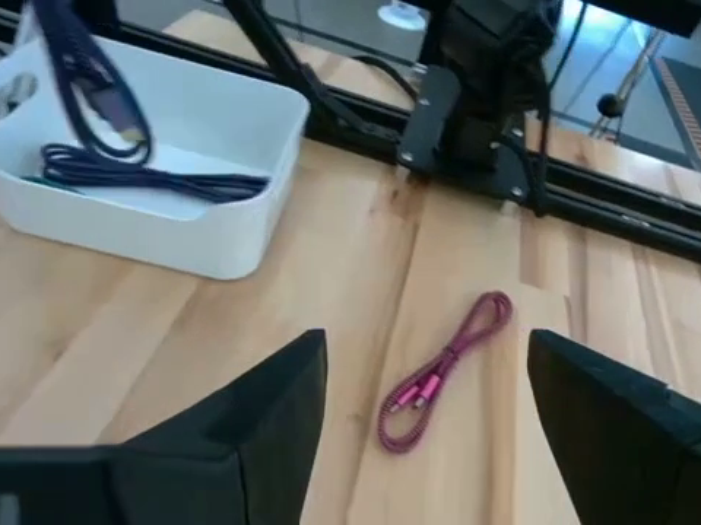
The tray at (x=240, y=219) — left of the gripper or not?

yes

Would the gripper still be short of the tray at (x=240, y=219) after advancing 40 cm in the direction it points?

no

